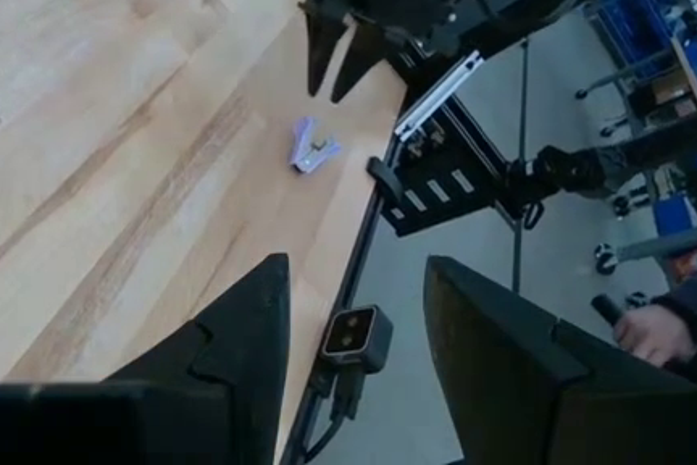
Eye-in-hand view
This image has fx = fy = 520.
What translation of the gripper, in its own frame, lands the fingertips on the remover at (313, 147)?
0.2 in to the left; 3.6 in down; 15.8 in forward.
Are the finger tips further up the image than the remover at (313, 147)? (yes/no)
No.
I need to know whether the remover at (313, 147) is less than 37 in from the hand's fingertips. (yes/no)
Yes.
